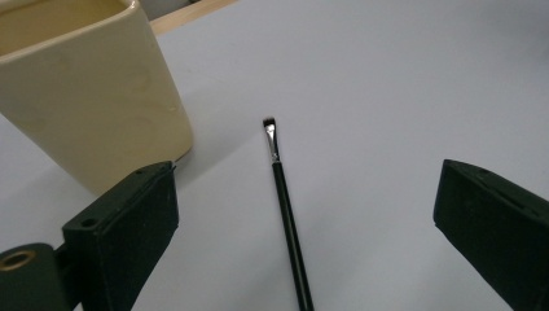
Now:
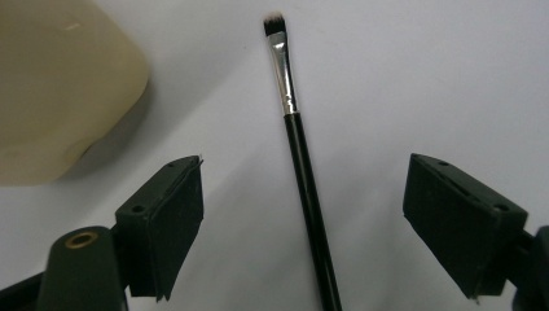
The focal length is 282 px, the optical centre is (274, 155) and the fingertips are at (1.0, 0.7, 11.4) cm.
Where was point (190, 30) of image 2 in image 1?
[220, 124]
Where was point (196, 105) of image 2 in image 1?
[218, 161]
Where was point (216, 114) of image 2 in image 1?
[230, 166]
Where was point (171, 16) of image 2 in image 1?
[210, 118]
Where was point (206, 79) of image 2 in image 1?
[226, 148]
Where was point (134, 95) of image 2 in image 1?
[179, 151]
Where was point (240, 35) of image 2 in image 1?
[248, 127]
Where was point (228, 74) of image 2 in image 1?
[240, 146]
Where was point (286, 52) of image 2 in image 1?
[275, 133]
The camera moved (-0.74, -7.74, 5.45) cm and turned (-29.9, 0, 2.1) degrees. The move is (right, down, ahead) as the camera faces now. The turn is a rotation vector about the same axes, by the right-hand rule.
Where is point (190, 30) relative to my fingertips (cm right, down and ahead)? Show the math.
Same point in image 1: (220, 124)
Lens distortion: small
With the camera's turn undone = (220, 124) rotated by (29.9, 0, -2.1) degrees = (203, -48)
Parallax in y = -48 − 30 = -78 px
Pixels from centre = -48 − 155 = -203 px
Depth = (focal length × move down − pixels from centre × move ahead) ÷ parallax = (282 × (-7.74) − (-203) × 5.45) ÷ (-78) = (-2182.68 − (-1106.35)) ÷ (-78) = -1076.33 ÷ (-78) = 13.8 cm
Right of the camera = (x − centre x) × depth ÷ focal length = (190 − 274) × 13.8 ÷ 282 = -4.1 cm
Down from the camera = (y − centre y) × depth ÷ focal length = (30 − 155) × 13.8 ÷ 282 = -6.1 cm
Offset = (right, down, depth) − fingertips = (-4.1, -6.1, 13.8) − (1.0, 0.7, 11.4) = (-5.1, -6.8, 2.4) cm
Between the fingers? no
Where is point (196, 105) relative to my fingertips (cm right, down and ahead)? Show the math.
Same point in image 1: (218, 161)
Lens distortion: small
With the camera's turn undone = (218, 161) rotated by (29.9, 0, -2.1) degrees = (208, 3)
Parallax in y = 3 − 105 = -102 px
Pixels from centre = 3 − 155 = -152 px
Depth = (focal length × move down − pixels from centre × move ahead) ÷ parallax = (282 × (-7.74) − (-152) × 5.45) ÷ (-102) = (-2182.68 − (-828.4)) ÷ (-102) = -1354.28 ÷ (-102) = 13.3 cm
Right of the camera = (x − centre x) × depth ÷ focal length = (196 − 274) × 13.3 ÷ 282 = -3.7 cm
Down from the camera = (y − centre y) × depth ÷ focal length = (105 − 155) × 13.3 ÷ 282 = -2.4 cm
Offset = (right, down, depth) − fingertips = (-3.7, -2.4, 13.3) − (1.0, 0.7, 11.4) = (-4.7, -3.1, 1.9) cm
Between the fingers? no
